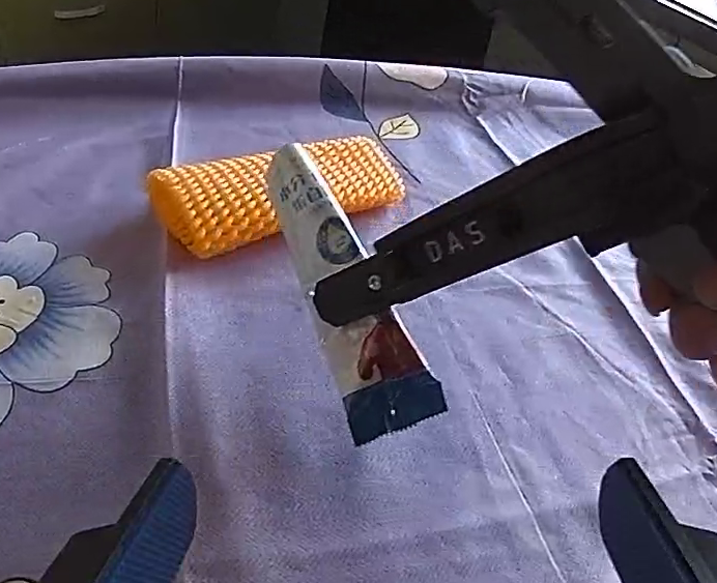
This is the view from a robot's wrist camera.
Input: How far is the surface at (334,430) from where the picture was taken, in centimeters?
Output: 25.2
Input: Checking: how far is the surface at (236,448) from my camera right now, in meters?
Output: 0.237
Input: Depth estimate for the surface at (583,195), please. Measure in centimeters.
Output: 13.8
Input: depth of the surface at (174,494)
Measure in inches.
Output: 4.3
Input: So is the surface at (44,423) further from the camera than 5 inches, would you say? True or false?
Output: true
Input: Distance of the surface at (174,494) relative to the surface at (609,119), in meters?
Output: 0.129
